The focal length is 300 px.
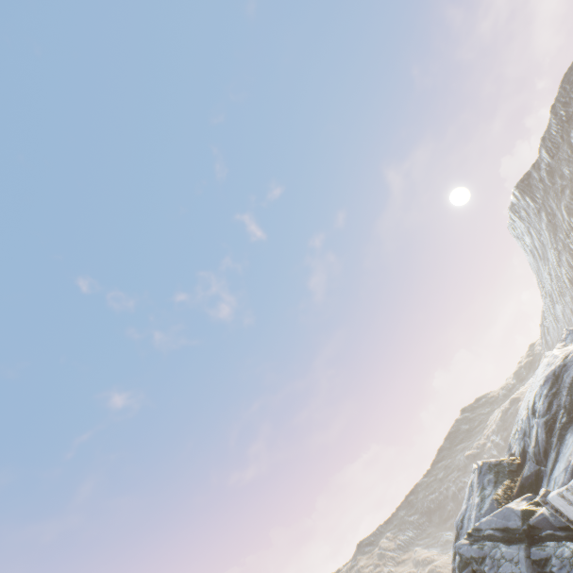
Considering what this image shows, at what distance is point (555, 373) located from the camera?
23989mm

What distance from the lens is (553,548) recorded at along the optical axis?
48.3ft

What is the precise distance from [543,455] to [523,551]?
30.5 feet

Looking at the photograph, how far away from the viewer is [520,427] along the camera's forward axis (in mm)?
26197

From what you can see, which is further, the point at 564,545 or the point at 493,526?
the point at 493,526

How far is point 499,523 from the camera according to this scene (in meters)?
17.4

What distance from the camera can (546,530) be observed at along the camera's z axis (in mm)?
15577

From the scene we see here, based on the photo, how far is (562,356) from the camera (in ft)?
81.8

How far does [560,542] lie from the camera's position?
582 inches

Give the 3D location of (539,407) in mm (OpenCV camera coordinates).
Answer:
(19773, 9513, 23448)

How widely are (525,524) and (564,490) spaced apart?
19.6 ft

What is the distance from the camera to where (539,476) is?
2110 centimetres

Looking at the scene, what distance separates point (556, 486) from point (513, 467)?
6483 millimetres

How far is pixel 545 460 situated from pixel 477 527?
8035mm

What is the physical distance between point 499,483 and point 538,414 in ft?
19.8

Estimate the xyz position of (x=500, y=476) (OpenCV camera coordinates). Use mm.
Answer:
(16735, 14892, 23345)

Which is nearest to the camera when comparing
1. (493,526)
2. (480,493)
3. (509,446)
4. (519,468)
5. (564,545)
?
(564,545)

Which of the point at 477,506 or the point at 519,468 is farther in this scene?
the point at 519,468

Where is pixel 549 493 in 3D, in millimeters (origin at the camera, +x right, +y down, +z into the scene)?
(12757, 10058, 14461)

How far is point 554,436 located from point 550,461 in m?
1.75

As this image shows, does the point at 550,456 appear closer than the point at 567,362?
Yes

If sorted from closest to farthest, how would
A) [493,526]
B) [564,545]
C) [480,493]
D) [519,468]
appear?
[564,545]
[493,526]
[480,493]
[519,468]

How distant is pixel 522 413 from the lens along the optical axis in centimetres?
2679
